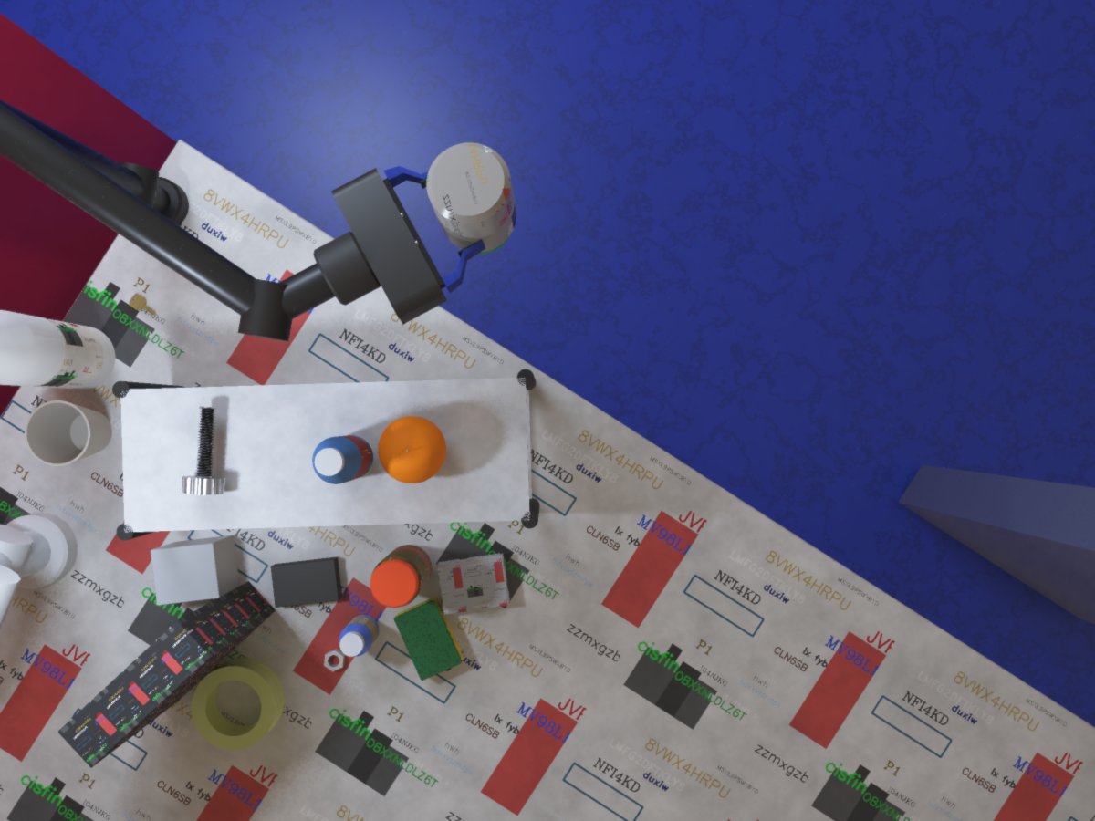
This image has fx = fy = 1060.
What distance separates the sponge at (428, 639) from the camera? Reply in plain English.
The distance between the lens and the sponge at (428, 639) is 4.8 ft.

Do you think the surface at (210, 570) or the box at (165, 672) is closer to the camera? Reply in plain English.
Of the surface at (210, 570) and the box at (165, 672), the camera is closer to the box at (165, 672).

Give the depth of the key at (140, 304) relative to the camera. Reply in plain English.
Seen from the camera, the key at (140, 304) lies at a depth of 4.9 ft.

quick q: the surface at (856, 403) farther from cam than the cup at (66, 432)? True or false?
True

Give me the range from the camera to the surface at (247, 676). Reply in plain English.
The surface at (247, 676) is at a depth of 4.7 ft.

